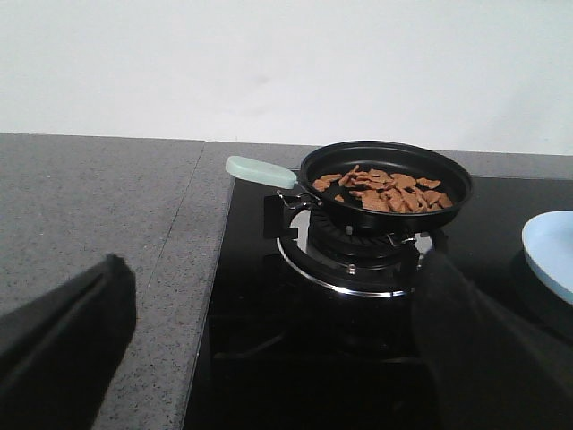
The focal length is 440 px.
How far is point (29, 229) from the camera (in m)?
0.47
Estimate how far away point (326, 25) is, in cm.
61.5
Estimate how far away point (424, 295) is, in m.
0.10
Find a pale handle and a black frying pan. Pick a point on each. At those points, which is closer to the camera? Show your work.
Pale handle: at (247, 169), depth ~ 36.2 cm
Black frying pan: at (390, 157), depth ~ 49.8 cm
Depths: 36.2 < 49.8
Closer: pale handle
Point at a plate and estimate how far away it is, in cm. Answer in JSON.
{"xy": [548, 233], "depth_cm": 49.1}
